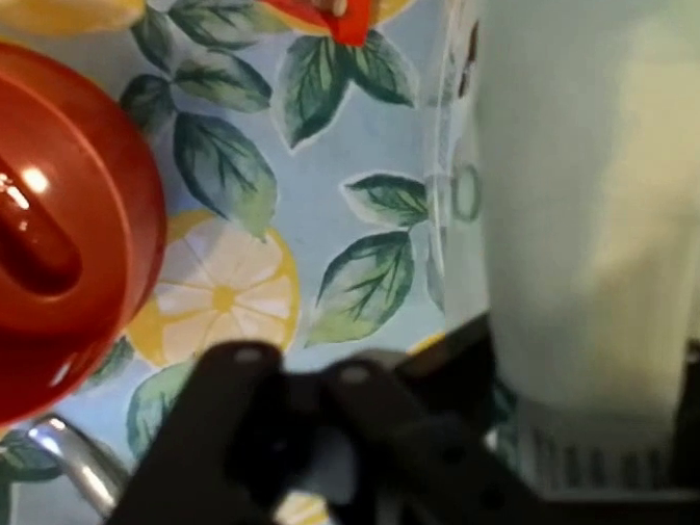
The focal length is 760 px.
* **larger camera distance the surface at 82,257 or the surface at 471,520:** the surface at 82,257
* **depth at the lemon-print tablecloth near 325,142:** 30.4 centimeters
* **the surface at 127,10 to the surface at 379,66 dist:** 9.5 centimeters
* **the surface at 379,66 observed depth:** 29.6 centimeters
